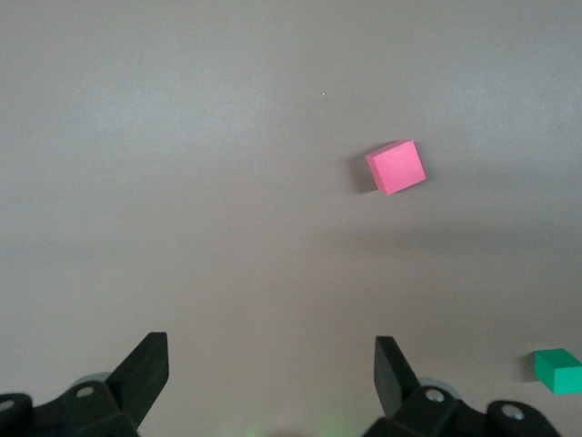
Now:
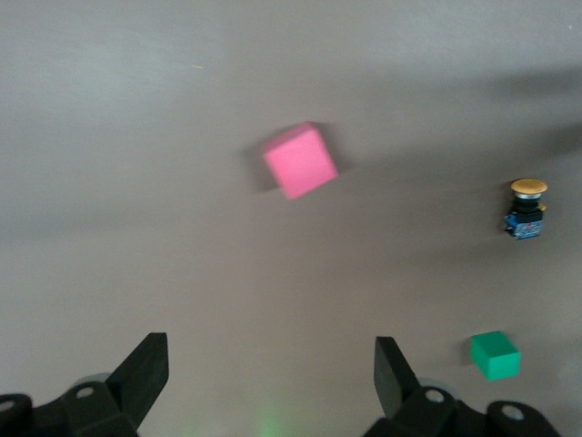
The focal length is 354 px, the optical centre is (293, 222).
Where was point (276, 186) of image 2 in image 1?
[370, 190]
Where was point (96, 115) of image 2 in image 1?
[243, 124]
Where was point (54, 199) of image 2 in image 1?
[197, 186]
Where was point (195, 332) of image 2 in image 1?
[283, 315]
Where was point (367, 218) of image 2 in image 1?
[442, 224]
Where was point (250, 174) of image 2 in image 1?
[350, 178]
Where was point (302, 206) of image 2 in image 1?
[389, 208]
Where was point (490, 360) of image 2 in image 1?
[555, 371]
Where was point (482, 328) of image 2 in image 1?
[545, 343]
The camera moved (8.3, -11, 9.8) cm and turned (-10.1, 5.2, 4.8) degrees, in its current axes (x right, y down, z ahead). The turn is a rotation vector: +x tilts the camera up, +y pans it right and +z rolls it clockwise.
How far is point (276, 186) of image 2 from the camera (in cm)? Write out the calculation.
In image 1: (370, 190)
Lens distortion: small
Corrected for the turn = (370, 190) rotated by (10.1, -5.2, -4.8) degrees = (333, 121)
Disparity in y = 121 − 186 = -65 px
Pixels from centre = 121 − 222 = -101 px
Depth = (focal length × move down − pixels from centre × move ahead) ÷ disparity = (354 × (-11) − (-101) × 9.8) ÷ (-65) = (-3894 − (-989.8)) ÷ (-65) = -2904.2 ÷ (-65) = 44.7 cm
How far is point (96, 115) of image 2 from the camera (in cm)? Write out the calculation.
In image 1: (243, 124)
Lens distortion: small
Corrected for the turn = (243, 124) rotated by (10.1, -5.2, -4.8) degrees = (193, 56)
Disparity in x = 193 − 96 = 97 px
Pixels from centre = 193 − 293 = -100 px
Depth = (focal length × move right − pixels from centre × move ahead) ÷ disparity = (354 × 8.3 − (-100) × 9.8) ÷ 97 = (2938.2 − (-980)) ÷ 97 = 3918.2 ÷ 97 = 40.4 cm
